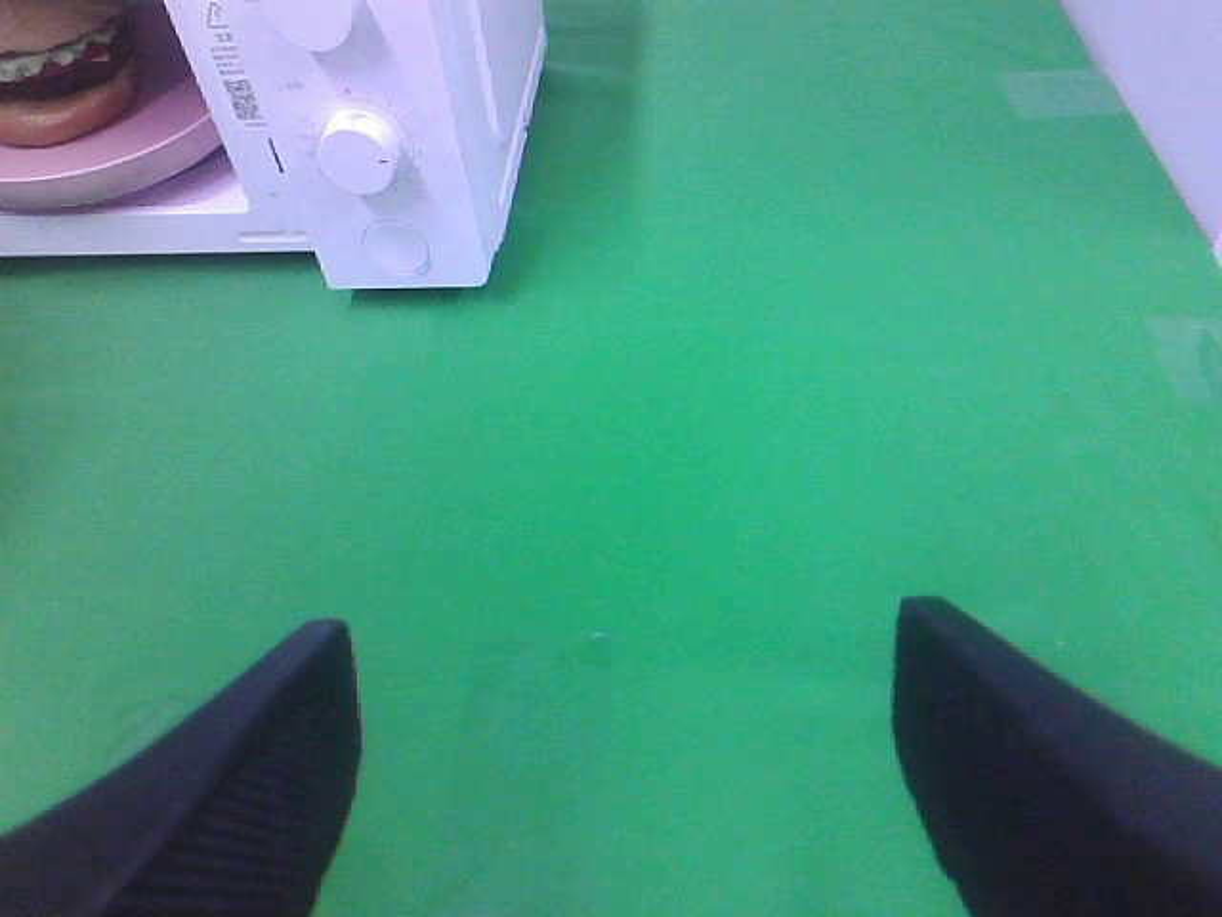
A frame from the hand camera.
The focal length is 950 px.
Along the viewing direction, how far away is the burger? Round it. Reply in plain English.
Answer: About 54 cm from the camera.
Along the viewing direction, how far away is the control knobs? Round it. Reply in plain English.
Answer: About 45 cm from the camera.
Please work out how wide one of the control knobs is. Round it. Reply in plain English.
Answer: It's about 4 cm across.
